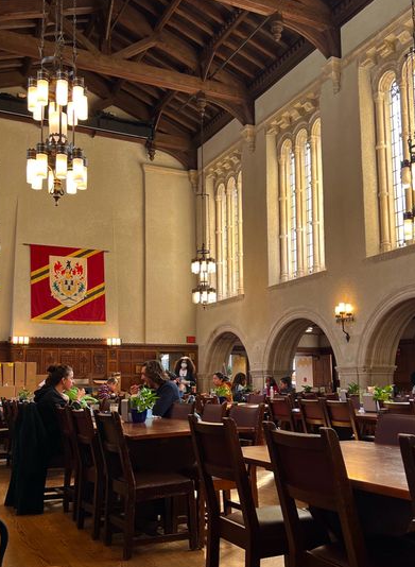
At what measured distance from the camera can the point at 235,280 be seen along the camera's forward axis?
17660mm

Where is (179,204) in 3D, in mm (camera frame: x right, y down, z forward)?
(-767, -2199, 18681)

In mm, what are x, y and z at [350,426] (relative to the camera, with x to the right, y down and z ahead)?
(1413, 1406, 6684)

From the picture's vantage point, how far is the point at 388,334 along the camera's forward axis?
11959mm

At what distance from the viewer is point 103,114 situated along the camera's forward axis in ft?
57.9

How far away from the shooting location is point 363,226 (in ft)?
39.4

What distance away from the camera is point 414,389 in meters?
11.1

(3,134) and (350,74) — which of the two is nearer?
(350,74)

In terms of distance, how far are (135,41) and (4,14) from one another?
3.23 metres

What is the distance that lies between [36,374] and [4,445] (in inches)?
205

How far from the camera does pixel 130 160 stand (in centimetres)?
1814

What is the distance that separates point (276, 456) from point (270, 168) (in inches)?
521

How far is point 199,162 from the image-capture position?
61.4 feet

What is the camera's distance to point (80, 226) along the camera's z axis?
56.8 feet

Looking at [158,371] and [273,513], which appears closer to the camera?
[273,513]

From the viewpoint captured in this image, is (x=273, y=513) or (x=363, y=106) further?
(x=363, y=106)

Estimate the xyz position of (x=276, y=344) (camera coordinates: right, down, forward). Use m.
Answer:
(1.51, 1.34, 14.84)

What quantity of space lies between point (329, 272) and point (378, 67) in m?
3.88

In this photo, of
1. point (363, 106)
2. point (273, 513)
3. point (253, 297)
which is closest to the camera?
point (273, 513)

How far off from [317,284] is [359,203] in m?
1.95

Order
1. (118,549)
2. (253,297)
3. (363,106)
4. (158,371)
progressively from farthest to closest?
(253,297) > (363,106) > (158,371) > (118,549)

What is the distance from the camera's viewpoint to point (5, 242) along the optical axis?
1649 centimetres

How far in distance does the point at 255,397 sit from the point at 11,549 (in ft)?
16.1
